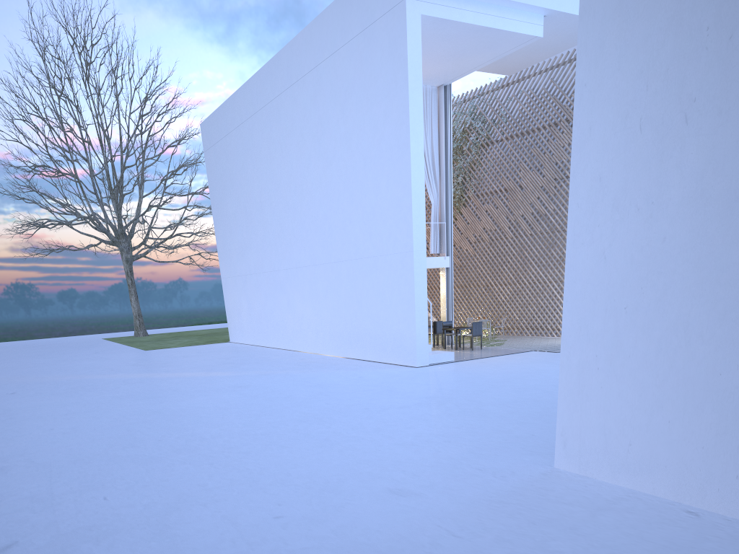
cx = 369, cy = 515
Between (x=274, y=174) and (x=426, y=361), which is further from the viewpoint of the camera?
(x=274, y=174)

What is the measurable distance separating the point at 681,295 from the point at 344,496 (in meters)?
1.78

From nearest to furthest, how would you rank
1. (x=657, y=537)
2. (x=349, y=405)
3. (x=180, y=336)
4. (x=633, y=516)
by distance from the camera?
1. (x=657, y=537)
2. (x=633, y=516)
3. (x=349, y=405)
4. (x=180, y=336)

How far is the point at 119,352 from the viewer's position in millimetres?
13058

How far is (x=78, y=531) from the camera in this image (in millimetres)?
2868

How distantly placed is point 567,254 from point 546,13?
644cm

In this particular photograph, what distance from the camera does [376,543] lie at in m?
2.52

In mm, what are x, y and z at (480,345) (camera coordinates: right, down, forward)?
(1807, -2770, 9685)

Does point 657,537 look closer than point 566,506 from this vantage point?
Yes

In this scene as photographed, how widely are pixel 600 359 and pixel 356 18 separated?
6771mm

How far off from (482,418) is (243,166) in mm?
9027

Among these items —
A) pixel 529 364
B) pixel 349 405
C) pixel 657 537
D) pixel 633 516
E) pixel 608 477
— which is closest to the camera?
pixel 657 537

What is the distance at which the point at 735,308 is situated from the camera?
7.69 ft

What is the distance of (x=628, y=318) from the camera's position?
275 cm

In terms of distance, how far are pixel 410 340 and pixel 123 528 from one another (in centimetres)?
561

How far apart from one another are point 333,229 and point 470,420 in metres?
5.50

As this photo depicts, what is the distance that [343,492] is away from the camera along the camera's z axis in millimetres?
3178

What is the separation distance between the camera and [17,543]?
2.77m

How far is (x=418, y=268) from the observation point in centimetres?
730

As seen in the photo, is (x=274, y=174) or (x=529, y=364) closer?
(x=529, y=364)

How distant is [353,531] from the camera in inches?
105

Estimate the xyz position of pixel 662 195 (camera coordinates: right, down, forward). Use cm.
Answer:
(123, -134, 249)

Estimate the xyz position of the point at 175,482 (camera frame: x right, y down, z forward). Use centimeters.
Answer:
(-115, -19, 353)
